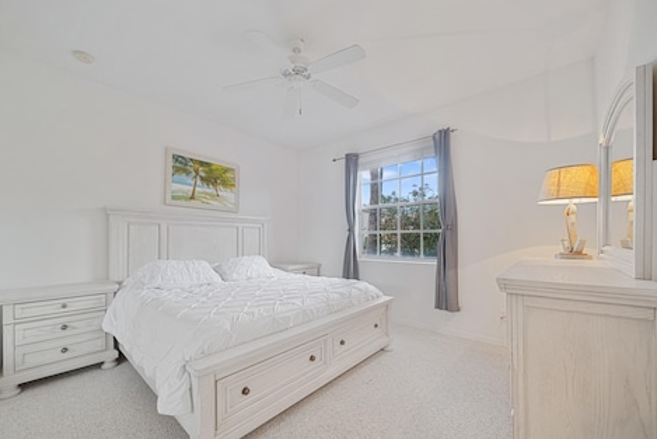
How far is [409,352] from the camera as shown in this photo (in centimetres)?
282

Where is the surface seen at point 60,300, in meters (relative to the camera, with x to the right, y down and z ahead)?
(-2.18, 0.67, 2.25)

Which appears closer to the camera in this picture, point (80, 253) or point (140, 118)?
point (80, 253)

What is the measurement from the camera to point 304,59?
241cm

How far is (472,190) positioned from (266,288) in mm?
2465

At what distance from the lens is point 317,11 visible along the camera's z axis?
83.3 inches

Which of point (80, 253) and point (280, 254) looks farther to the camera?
point (280, 254)

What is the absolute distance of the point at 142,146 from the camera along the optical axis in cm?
321

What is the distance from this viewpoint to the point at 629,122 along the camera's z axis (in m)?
1.47

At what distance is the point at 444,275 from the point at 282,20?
2842 mm

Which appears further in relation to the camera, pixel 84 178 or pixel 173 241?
pixel 173 241

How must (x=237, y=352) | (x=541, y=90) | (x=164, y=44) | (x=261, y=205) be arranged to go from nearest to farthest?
(x=237, y=352) < (x=164, y=44) < (x=541, y=90) < (x=261, y=205)

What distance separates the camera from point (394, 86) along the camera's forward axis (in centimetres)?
311

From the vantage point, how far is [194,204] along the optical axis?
11.9 ft

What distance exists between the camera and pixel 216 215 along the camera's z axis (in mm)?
3755

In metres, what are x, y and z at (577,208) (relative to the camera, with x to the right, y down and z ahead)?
(2.21, -0.08, 2.71)

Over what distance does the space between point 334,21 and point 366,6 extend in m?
0.25

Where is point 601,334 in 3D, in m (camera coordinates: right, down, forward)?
(0.90, 0.39, 0.98)

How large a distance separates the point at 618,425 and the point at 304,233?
4197mm

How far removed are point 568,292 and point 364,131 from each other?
3586mm

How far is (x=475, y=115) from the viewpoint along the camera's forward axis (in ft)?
11.0

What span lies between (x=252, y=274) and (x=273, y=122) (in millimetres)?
1999

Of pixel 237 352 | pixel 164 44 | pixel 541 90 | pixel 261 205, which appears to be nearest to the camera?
pixel 237 352
